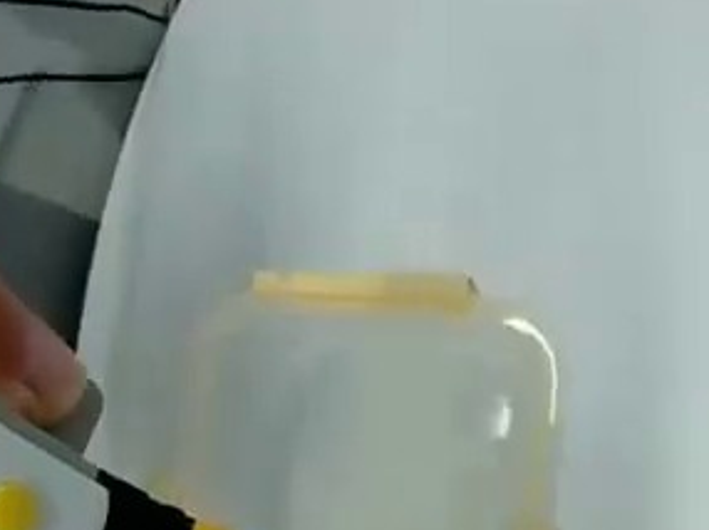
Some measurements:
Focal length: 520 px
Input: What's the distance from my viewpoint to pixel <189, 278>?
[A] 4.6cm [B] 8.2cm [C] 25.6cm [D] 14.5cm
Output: C
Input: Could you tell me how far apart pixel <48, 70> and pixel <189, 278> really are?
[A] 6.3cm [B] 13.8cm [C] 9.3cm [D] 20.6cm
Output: D
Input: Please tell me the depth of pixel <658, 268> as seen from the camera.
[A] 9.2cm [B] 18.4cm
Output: B
